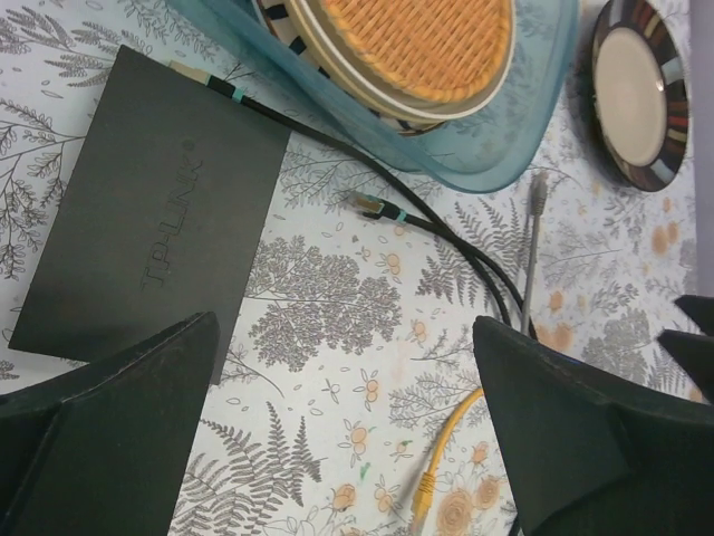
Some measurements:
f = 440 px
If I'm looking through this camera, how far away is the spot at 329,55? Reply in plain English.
The range from the camera to the spot at 329,55 is 9.7 inches.
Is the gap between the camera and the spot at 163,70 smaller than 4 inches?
No
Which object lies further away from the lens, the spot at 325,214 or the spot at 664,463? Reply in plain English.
Seen from the camera, of the spot at 325,214 and the spot at 664,463 the further one is the spot at 325,214.
